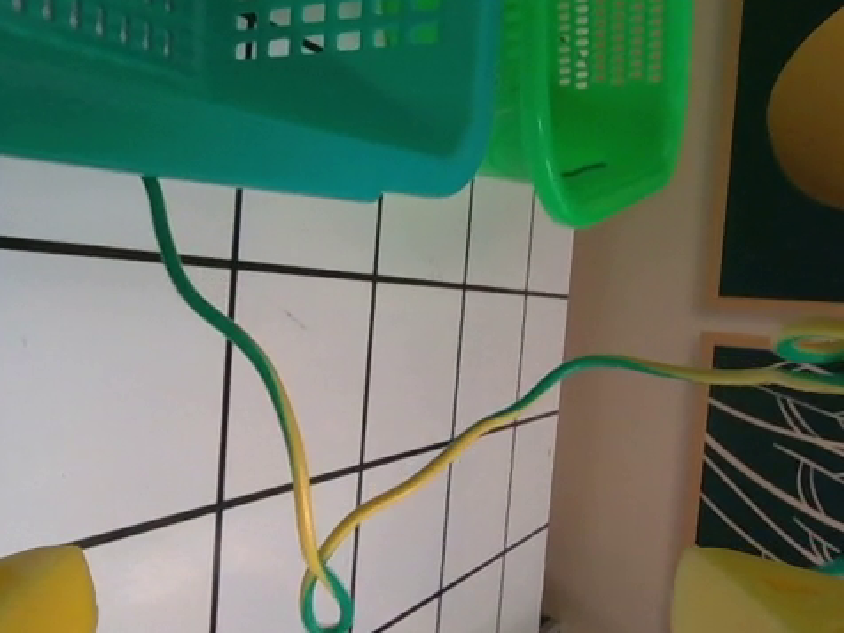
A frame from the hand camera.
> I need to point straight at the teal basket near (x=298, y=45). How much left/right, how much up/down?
The in-plane displacement between the gripper axis and the teal basket near (x=298, y=45) amounts to 2.8 centimeters to the left and 5.1 centimeters up.
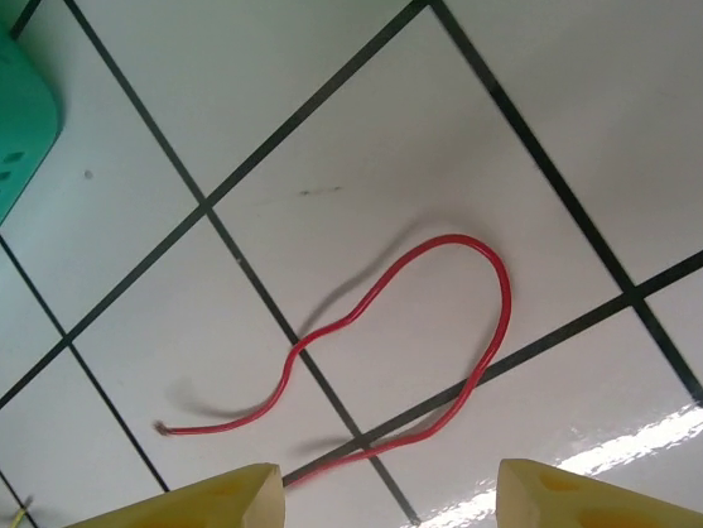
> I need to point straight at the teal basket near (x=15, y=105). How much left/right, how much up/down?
The in-plane displacement between the gripper axis and the teal basket amounts to 12.6 centimeters to the left and 5.8 centimeters up.
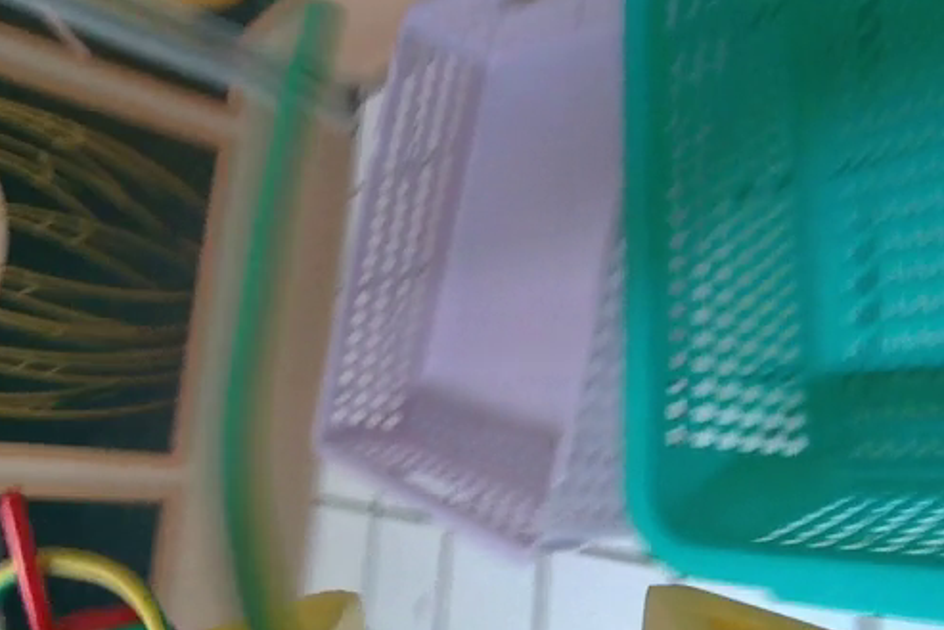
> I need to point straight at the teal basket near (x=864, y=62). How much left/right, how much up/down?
The in-plane displacement between the gripper axis and the teal basket amounts to 17.7 centimeters to the right and 3.5 centimeters up.
